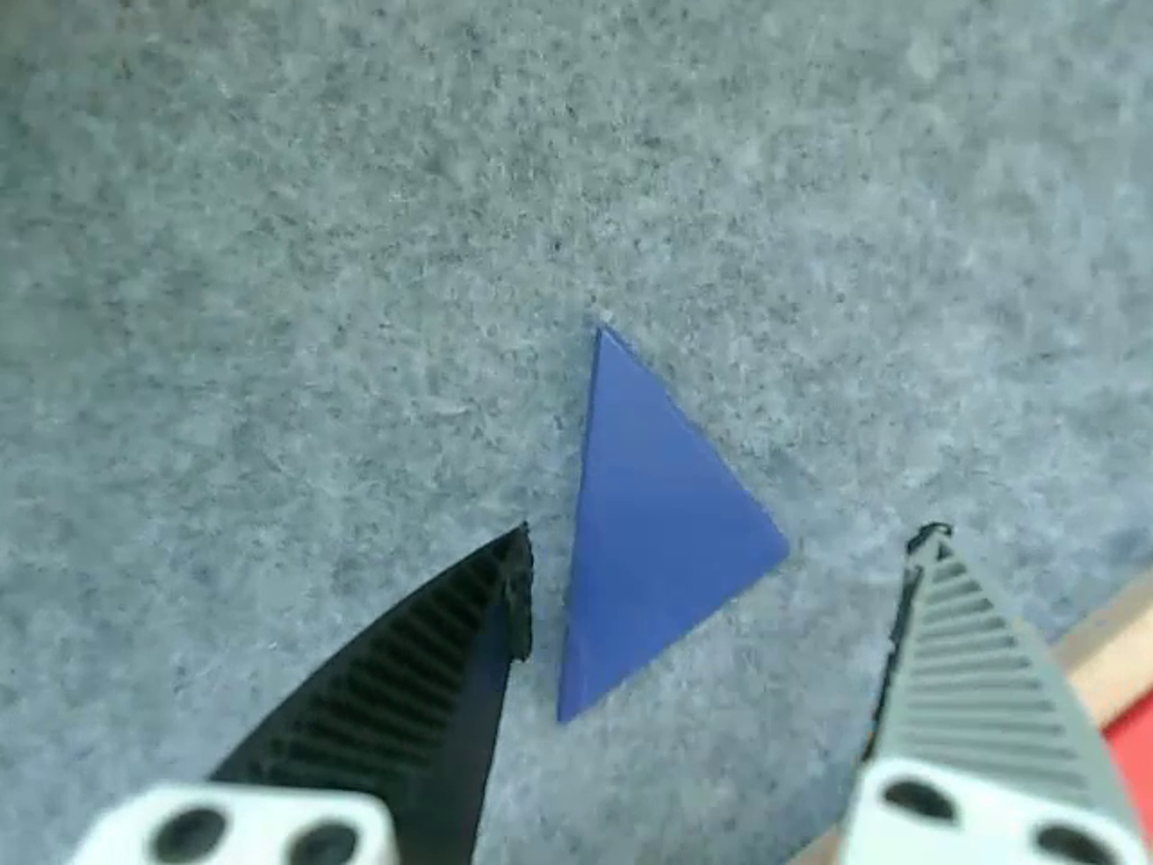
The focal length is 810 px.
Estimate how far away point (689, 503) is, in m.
0.14
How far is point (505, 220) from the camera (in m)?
0.14
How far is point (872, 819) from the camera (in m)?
0.07
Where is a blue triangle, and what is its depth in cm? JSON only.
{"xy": [656, 521], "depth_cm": 13.7}
